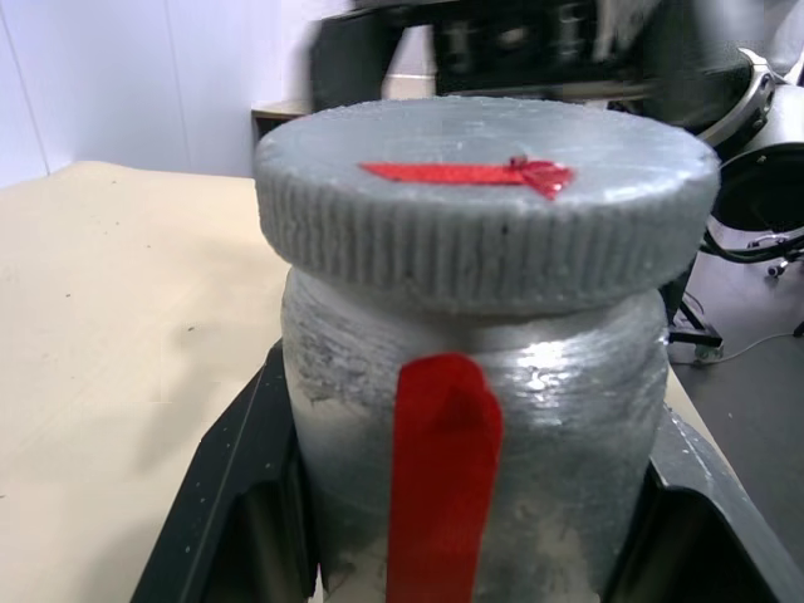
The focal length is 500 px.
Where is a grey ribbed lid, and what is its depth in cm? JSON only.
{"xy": [465, 248], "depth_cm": 5.3}
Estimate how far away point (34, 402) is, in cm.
29.5
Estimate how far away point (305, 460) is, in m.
0.063
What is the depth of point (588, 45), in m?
0.123
